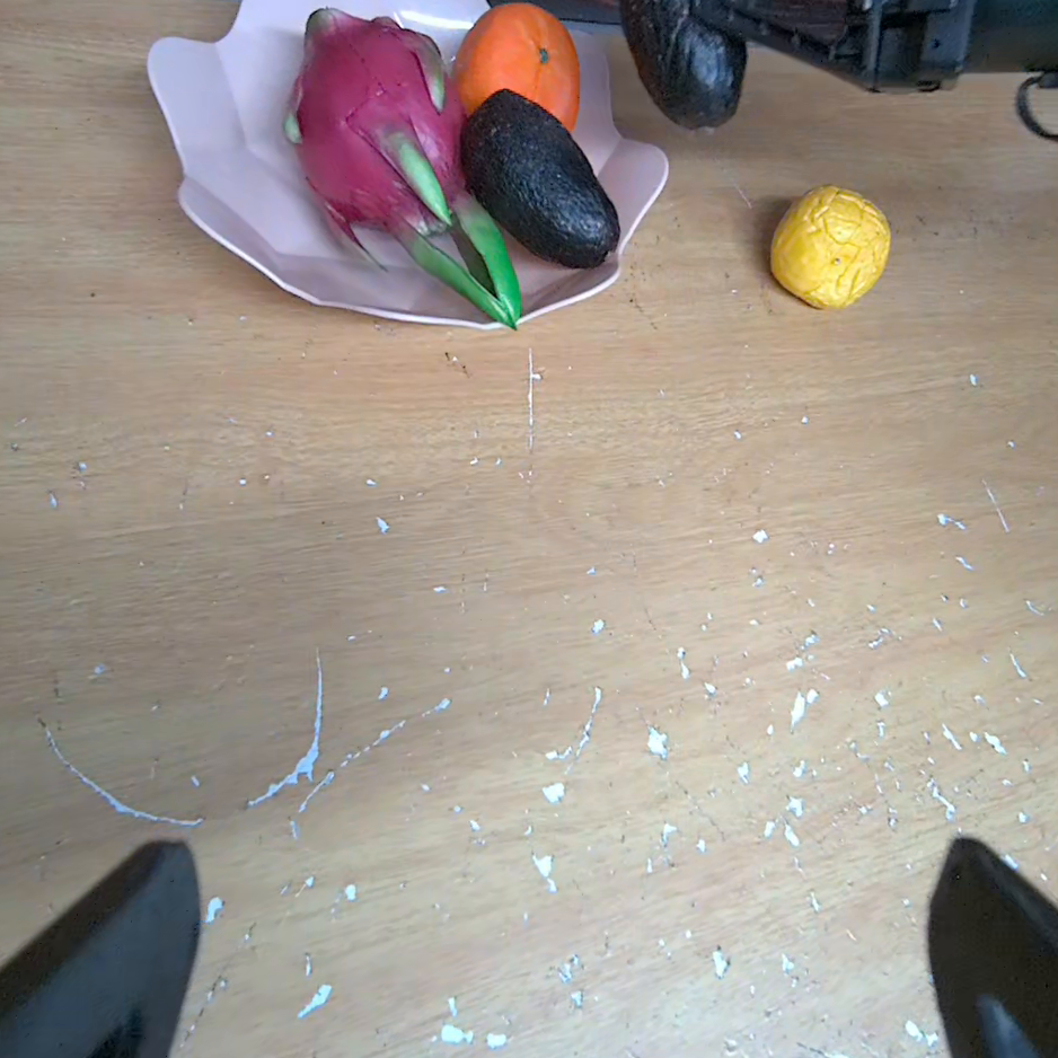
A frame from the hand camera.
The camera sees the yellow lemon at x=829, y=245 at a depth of 437 millimeters.
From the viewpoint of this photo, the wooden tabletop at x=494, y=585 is 340 millimeters away.
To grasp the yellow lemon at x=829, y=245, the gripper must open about 67 millimeters.
